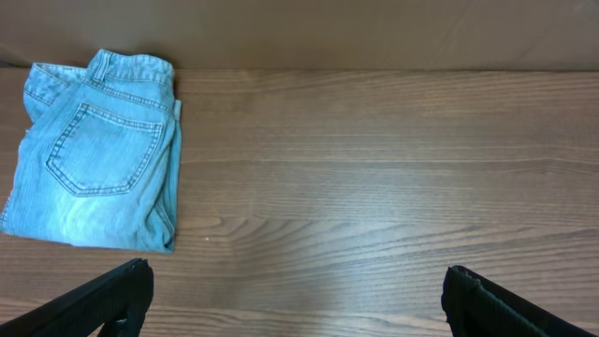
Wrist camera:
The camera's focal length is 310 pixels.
Figure out whether the sky-blue garment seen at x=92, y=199 lies left or right of the hand. Tell me briefly. -> Easy: left.
how far do the fingers have to go forward to get to the sky-blue garment
Tell me briefly. -> About 26.7 centimetres, forward only.
